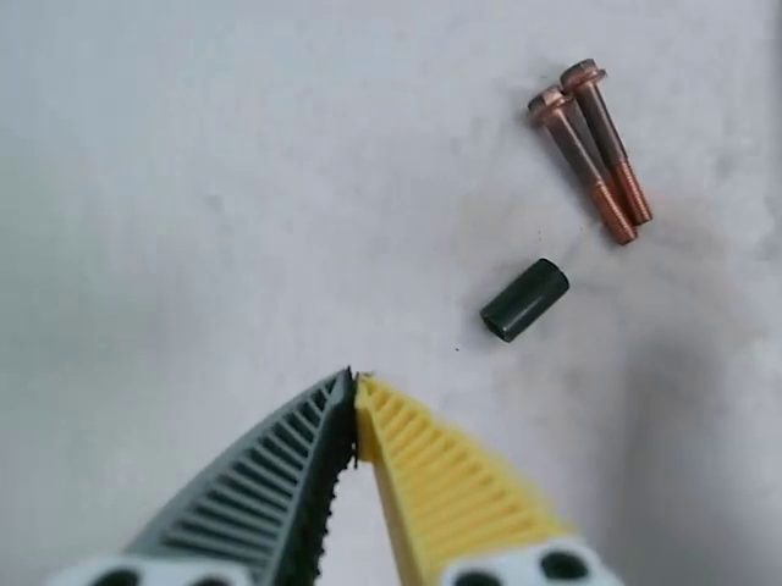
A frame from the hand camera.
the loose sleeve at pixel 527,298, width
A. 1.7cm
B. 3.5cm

A

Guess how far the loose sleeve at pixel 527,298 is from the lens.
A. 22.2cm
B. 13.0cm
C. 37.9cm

A

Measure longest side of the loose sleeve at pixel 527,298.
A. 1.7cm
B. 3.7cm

B

